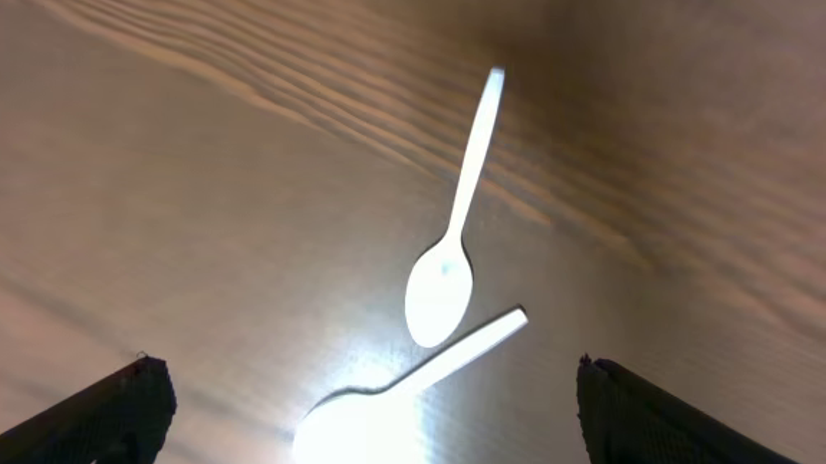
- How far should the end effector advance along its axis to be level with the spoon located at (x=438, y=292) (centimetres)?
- Ignoring sideways offset, the spoon located at (x=438, y=292) is ahead of the fingertips along the gripper's pointing direction by 16.3 cm.
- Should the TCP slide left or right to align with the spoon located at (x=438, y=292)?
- In the photo, the spoon located at (x=438, y=292) is found to the right of the gripper.
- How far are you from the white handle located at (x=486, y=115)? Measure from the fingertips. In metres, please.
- The separation between the fingertips and the white handle located at (x=486, y=115) measures 0.217 m.
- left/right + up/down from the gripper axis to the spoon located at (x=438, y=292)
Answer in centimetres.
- To center the spoon located at (x=438, y=292) on the tool axis, the gripper moves 4.2 cm to the right and 9.1 cm down.
